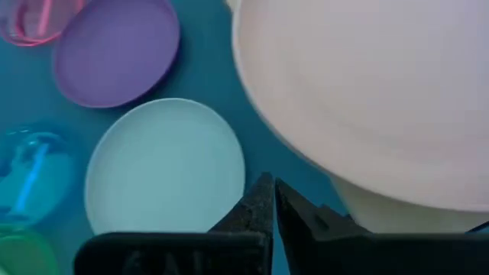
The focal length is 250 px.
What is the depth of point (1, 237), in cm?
32.2
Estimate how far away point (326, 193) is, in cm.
28.3
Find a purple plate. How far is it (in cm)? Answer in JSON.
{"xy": [116, 49], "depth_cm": 36.9}
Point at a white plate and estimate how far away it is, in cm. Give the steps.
Location: (165, 174)
Edge pixels: (89, 166), (244, 164)
Size in the image = sqrt((244 - 89)**2 + (166 - 164)**2) = 155 px
Real size ~ 19.4 cm
Depth = focal length * real size / size in the image = 250 * 19.4 / 155 = 31.3 cm
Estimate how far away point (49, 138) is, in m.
0.351
